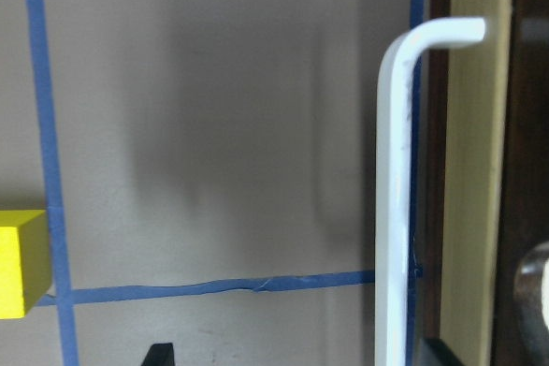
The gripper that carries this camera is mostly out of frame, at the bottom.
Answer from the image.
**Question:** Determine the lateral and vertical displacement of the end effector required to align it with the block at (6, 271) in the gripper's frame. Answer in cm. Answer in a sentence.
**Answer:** To aim the arm at the block at (6, 271), jog it 14.8 centimetres to the left and 1.0 centimetres up.

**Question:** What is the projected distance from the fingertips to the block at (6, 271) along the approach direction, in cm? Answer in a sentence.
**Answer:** The forward distance from the fingertips along the approach axis to the block at (6, 271) is 7.0 centimetres.

